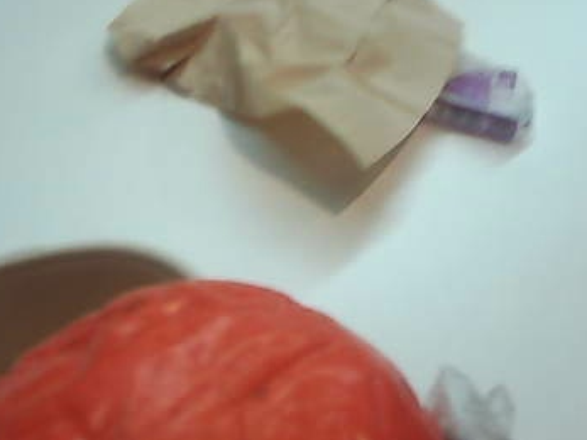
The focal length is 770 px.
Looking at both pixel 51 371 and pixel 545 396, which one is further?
pixel 545 396

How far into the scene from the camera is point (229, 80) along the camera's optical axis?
0.39 meters

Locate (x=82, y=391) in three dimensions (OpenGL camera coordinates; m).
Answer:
(-0.023, -0.019, -0.084)

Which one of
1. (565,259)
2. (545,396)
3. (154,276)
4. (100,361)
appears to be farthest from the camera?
(565,259)

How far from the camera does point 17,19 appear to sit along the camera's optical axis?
1.405 ft

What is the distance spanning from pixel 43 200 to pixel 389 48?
199mm

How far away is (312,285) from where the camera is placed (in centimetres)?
32.7

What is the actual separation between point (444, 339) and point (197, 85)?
0.18m

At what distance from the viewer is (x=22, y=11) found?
43.4cm

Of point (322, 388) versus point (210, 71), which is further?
point (210, 71)

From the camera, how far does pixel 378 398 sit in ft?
0.30

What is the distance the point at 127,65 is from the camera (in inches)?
16.29

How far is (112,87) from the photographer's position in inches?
15.66

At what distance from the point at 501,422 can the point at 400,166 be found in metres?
0.14

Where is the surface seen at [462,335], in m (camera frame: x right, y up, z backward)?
(0.069, -0.047, -0.321)

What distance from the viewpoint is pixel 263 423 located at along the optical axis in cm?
8.3

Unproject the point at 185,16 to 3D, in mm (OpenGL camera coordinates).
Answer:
(-60, 113, -416)

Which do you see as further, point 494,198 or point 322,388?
point 494,198

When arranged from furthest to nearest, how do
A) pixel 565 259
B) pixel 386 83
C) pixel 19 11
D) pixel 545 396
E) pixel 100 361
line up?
pixel 19 11 > pixel 386 83 > pixel 565 259 > pixel 545 396 > pixel 100 361

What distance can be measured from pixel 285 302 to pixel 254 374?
0.02 meters

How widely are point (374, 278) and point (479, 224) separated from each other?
0.218 ft

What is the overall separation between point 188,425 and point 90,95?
0.34 m

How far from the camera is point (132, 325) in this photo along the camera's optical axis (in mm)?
92
